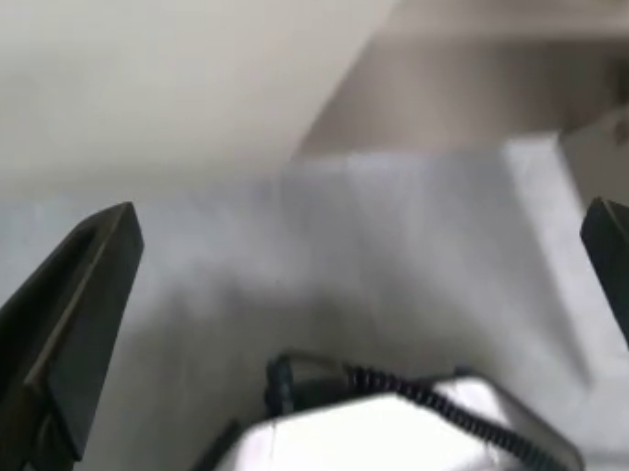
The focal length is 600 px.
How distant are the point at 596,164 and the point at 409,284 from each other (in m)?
0.281

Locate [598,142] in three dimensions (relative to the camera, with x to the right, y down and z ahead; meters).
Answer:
(0.328, -0.108, 0.681)

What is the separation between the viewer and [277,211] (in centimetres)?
78.9

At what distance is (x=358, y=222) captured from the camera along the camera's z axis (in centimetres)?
81.5

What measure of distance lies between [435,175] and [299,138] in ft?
1.180

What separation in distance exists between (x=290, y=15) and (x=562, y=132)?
51.8 centimetres

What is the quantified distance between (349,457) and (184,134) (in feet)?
1.014

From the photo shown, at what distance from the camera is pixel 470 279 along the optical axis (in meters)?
0.841

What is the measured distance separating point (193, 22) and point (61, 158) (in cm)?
23.6

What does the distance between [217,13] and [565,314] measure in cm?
73.7

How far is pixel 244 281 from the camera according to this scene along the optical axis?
0.765m

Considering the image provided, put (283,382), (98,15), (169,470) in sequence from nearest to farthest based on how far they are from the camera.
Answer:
(98,15) → (283,382) → (169,470)

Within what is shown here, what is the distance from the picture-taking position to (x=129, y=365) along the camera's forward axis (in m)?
0.715

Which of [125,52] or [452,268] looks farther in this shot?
[452,268]

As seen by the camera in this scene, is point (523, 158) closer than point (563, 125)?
No

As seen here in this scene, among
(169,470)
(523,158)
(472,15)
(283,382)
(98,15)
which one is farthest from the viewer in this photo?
(523,158)

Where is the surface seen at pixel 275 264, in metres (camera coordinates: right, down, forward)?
(-0.049, 0.038, 0.778)

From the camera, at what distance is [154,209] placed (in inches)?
29.49

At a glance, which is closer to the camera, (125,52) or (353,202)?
(125,52)

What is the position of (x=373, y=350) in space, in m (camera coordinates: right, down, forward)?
(0.079, 0.154, 0.790)

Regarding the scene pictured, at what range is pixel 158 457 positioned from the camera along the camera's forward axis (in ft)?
2.318

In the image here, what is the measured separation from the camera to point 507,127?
0.718m

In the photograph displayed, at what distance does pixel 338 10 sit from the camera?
32.2 centimetres
